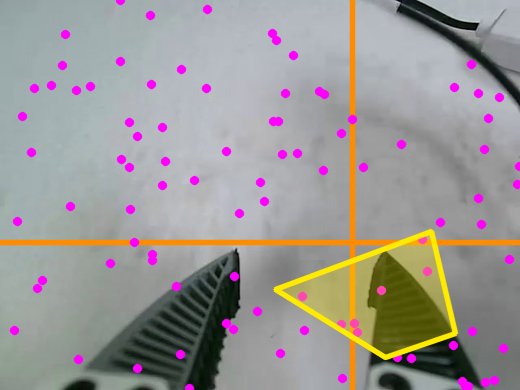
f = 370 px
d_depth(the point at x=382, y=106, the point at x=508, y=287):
0.056 m
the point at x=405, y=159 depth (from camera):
0.200 m
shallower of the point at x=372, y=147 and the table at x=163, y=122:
the point at x=372, y=147
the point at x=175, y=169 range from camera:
0.226 m
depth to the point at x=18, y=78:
0.296 m
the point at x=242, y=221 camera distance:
0.202 m
